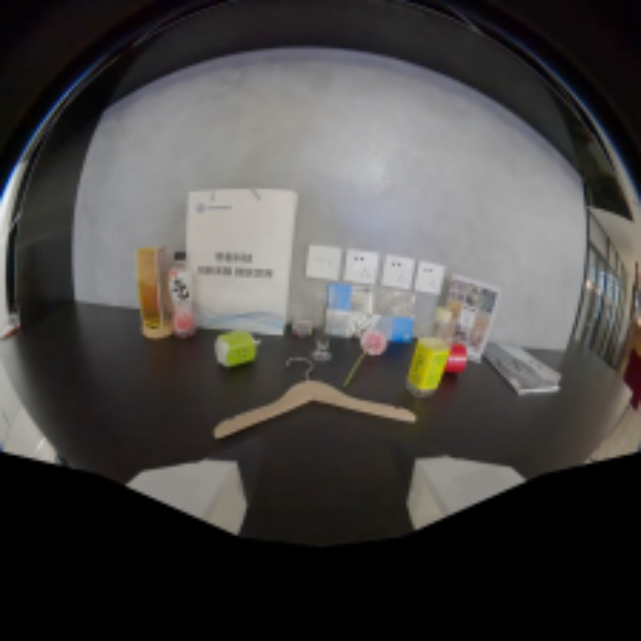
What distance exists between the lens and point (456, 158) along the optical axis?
52.8 centimetres

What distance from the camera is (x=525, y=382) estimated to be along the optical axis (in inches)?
18.94

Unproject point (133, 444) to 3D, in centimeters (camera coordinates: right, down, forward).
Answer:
(-25.9, 17.0, 23.7)

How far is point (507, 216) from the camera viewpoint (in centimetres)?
57.8

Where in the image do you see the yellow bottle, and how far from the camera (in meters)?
(427, 361), 0.405 meters

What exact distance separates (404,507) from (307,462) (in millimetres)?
138

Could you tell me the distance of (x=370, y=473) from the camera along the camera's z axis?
272 mm

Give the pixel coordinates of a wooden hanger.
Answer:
(310, 393)

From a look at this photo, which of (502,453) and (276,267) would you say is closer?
(502,453)

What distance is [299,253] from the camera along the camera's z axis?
63.4cm

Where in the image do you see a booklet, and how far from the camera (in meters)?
(522, 367), 0.556 meters

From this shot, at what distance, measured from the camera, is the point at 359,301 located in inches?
26.02

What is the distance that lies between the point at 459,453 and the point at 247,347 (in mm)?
420

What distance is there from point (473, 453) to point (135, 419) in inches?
20.64

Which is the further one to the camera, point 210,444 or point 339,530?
point 210,444

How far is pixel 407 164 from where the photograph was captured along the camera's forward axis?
54.6cm

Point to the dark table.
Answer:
(101, 387)

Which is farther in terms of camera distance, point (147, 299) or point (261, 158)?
point (261, 158)

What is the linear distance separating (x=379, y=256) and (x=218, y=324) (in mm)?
457

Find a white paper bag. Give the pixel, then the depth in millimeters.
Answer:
(244, 261), 548 millimeters

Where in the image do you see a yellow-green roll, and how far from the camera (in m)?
[236, 347], 0.452 m

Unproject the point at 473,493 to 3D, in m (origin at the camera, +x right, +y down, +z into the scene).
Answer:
(0.055, 0.062, 0.060)

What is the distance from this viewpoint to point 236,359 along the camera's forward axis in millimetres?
461
